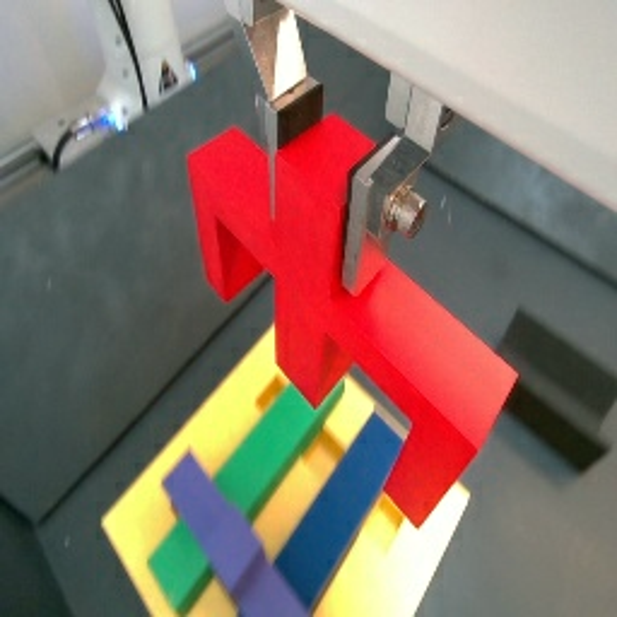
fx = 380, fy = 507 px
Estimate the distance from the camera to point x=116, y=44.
0.508 m
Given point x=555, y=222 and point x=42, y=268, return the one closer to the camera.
Point x=42, y=268
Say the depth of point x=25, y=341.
0.362 m
